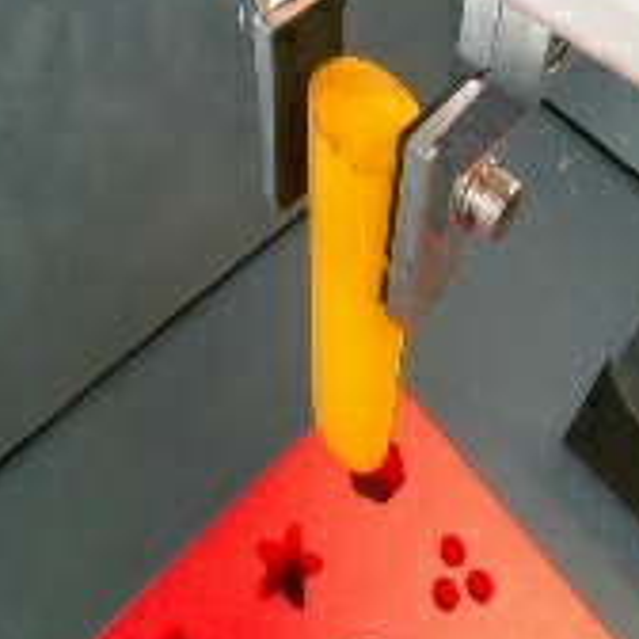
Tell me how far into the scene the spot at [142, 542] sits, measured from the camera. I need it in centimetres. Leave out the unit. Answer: 38.1
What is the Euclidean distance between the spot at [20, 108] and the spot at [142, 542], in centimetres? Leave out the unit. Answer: 22.9
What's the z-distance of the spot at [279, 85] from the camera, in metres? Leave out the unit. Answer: 0.142
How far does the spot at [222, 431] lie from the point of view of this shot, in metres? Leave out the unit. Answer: 0.421
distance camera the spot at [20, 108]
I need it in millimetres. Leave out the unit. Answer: 393
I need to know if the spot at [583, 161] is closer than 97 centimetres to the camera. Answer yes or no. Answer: yes
